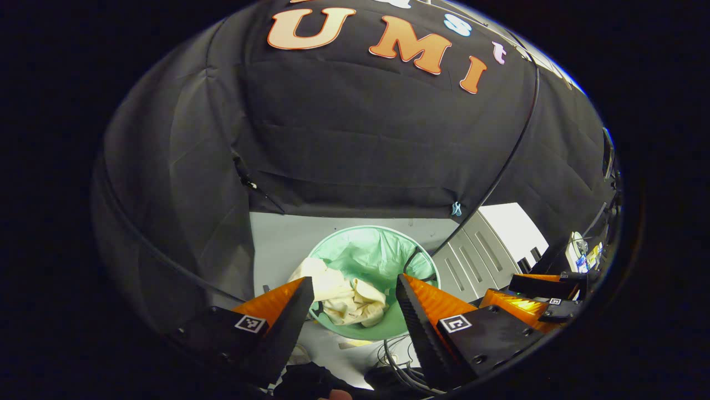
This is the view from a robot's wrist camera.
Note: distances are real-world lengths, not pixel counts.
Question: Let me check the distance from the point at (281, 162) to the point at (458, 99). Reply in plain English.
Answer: In the real scene, the point at (281, 162) and the point at (458, 99) are separated by 88.0 centimeters, point to point.

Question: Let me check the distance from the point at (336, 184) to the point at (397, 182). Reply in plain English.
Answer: In the real scene, the point at (336, 184) and the point at (397, 182) are separated by 31.5 centimeters, point to point.

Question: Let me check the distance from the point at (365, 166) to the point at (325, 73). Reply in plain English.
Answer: In the real scene, the point at (365, 166) and the point at (325, 73) are separated by 49.3 centimeters, point to point.

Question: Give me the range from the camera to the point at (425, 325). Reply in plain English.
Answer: In this image, the depth of the point at (425, 325) is roughly 7.0 centimeters.

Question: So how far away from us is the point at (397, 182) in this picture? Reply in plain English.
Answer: Judging by eye, the point at (397, 182) is 88.4 centimeters from the camera.

